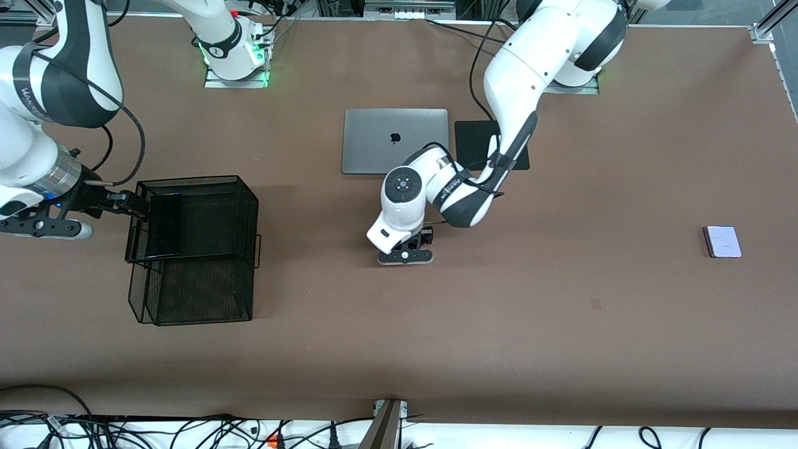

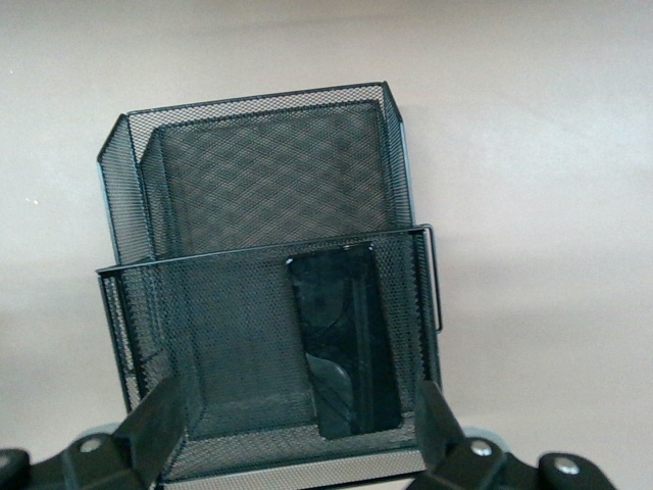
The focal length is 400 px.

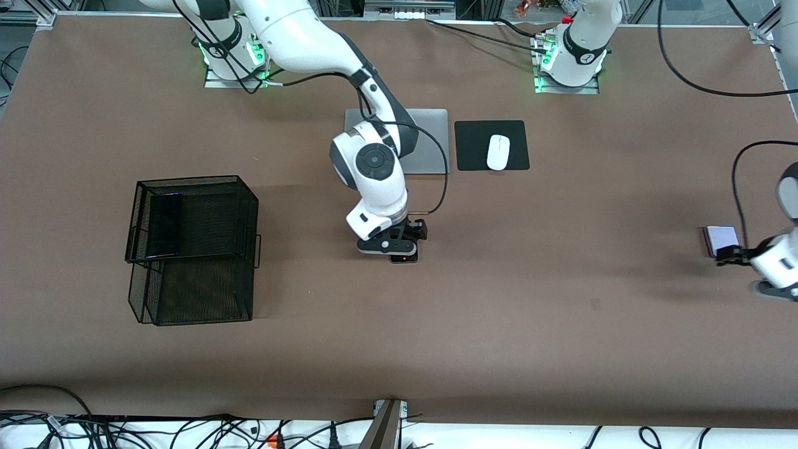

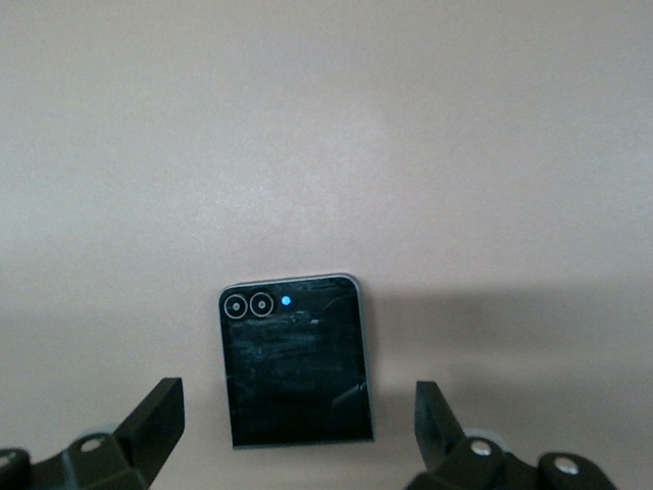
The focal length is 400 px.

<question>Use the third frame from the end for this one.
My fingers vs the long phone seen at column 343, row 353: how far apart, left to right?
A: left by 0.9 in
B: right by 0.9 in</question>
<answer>B</answer>
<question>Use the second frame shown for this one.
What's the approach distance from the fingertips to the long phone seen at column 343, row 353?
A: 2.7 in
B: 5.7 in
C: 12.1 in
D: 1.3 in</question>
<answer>B</answer>
